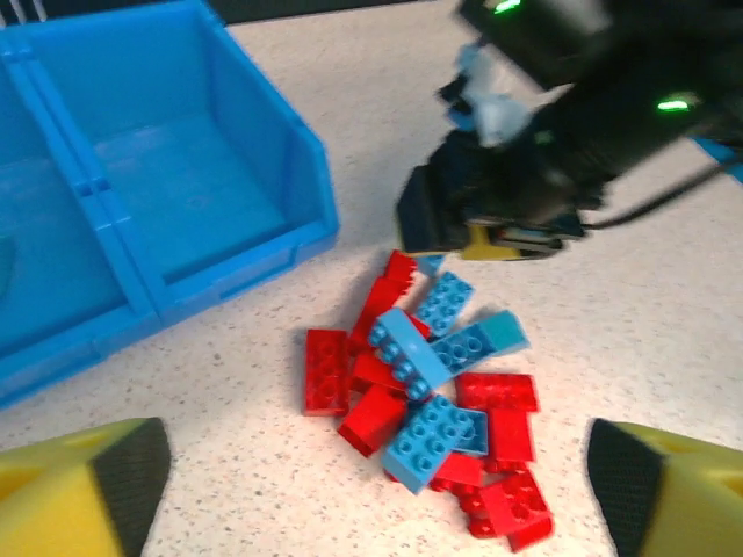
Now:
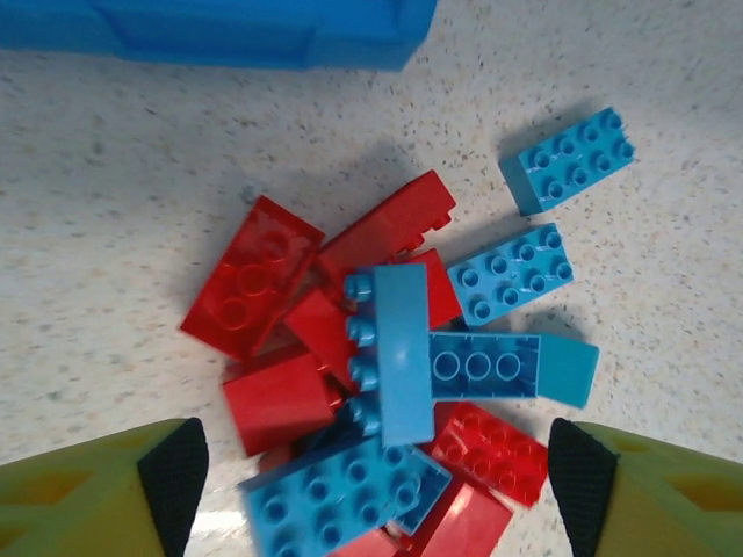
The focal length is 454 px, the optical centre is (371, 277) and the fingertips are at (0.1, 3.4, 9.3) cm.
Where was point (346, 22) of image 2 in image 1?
[306, 238]
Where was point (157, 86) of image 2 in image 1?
[229, 315]
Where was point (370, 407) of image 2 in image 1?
[416, 378]
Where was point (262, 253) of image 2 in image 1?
[324, 354]
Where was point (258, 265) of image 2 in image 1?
[325, 360]
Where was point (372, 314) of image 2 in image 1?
[390, 338]
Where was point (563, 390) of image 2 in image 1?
[510, 340]
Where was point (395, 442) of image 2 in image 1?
[439, 389]
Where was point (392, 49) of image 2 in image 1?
[328, 237]
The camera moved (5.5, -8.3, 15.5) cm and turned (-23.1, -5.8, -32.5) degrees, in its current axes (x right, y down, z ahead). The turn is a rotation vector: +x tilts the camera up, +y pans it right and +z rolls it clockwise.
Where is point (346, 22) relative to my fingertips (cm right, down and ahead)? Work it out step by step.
Same point in image 1: (306, 238)
Lens distortion: small
Corrected for the turn = (306, 238) rotated by (23.1, 5.8, 32.5) degrees = (436, 26)
Shift in x = 436 - 346 = 90 px
Pixels from centre = 436 - 371 = 65 px
Depth = (focal length * move right - pixels from centre * move ahead) / shift = (454 * 5.5 - 65 * 15.5) / 90 = (2497 - 1007.5) / 90 = 1489.5 / 90 = 16.6 cm
Right of the camera = (x - centre x) * depth / focal length = (346 - 371) * 16.6 / 454 = -0.9 cm
Down from the camera = (y - centre y) * depth / focal length = (22 - 277) * 16.6 / 454 = -9.3 cm
Offset = (right, down, depth) - fingertips = (-0.9, -9.3, 16.6) - (0.1, 3.4, 9.3) = (-1.0, -12.7, 7.3) cm
Would the fingertips close on that exact spot? no
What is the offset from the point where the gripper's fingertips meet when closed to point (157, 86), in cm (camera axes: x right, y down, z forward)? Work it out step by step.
Same point in image 1: (229, 315)
Lens distortion: small
Corrected for the turn = (229, 315) rotated by (23.1, 5.8, 32.5) degrees = (322, 62)
Shift in x = 322 - 157 = 165 px
Pixels from centre = 322 - 371 = -49 px
Depth = (focal length * move right - pixels from centre * move ahead) / shift = (454 * 5.5 - (-49) * 15.5) / 165 = (2497 - (-759.5)) / 165 = 3256.5 / 165 = 19.7 cm
Right of the camera ~ -9.5 cm
Down from the camera ~ -8.5 cm
Offset = (right, down, depth) - fingertips = (-9.5, -8.5, 19.7) - (0.1, 3.4, 9.3) = (-9.6, -11.9, 10.4) cm
Would the fingertips close on that exact spot? no
